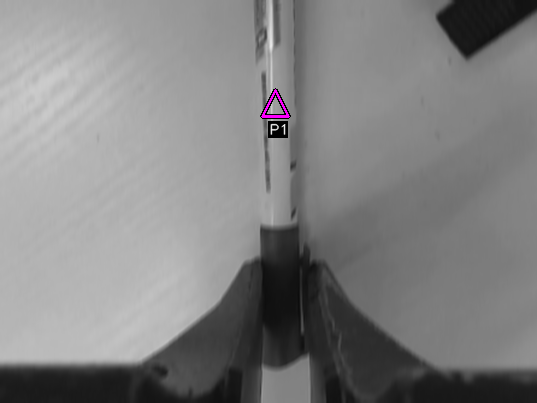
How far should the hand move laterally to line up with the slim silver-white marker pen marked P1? left by 0.3 cm
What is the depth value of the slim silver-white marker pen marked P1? approx. 13.5 cm
